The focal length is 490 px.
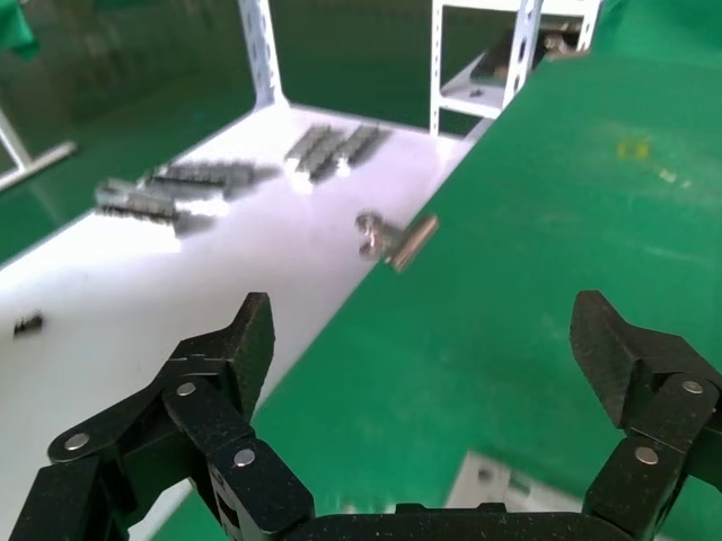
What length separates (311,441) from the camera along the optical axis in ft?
0.879

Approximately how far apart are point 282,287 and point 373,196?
0.555 feet

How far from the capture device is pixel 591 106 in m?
0.486

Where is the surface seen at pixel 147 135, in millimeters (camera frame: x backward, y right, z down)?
(-2093, -888, -562)

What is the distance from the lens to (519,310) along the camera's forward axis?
1.037 feet

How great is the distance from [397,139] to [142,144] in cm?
168.3

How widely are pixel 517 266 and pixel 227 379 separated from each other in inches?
10.55

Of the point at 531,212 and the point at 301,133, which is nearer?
the point at 531,212

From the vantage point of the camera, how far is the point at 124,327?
0.506 m

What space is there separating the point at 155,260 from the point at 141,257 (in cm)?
2.1

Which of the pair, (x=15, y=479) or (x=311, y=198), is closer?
(x=15, y=479)

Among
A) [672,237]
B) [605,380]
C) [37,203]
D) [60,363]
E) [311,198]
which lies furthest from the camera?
[37,203]

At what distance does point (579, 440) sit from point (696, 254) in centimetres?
18.2

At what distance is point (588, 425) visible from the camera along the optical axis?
0.254 m

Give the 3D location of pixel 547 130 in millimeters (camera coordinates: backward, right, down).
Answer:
(-466, 181, -136)

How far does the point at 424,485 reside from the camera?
0.793 ft

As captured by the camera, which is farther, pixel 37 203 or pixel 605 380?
pixel 37 203

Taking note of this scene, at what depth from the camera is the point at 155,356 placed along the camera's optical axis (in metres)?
0.474

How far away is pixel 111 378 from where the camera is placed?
0.466 m

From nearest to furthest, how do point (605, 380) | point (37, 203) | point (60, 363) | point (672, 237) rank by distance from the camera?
point (605, 380) → point (672, 237) → point (60, 363) → point (37, 203)

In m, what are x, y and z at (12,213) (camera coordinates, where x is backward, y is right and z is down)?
(-1.816, -1.245, -0.204)

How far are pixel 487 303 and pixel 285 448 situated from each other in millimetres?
156

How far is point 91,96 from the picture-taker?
7.940 ft
